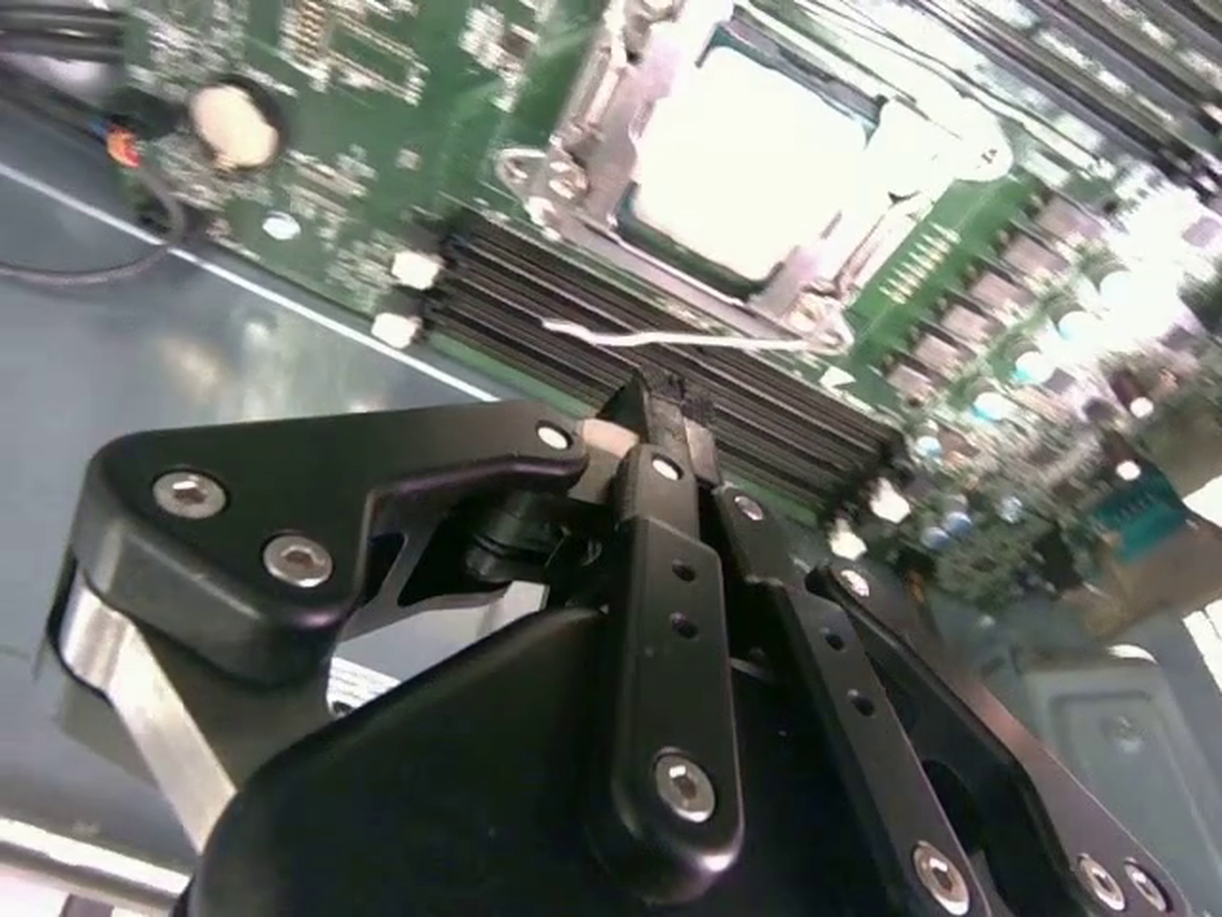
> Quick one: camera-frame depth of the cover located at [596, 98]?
168 millimetres.
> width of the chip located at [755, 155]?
47 millimetres.
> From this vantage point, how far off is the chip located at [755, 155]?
169 millimetres.
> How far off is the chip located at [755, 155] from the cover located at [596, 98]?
38 millimetres.
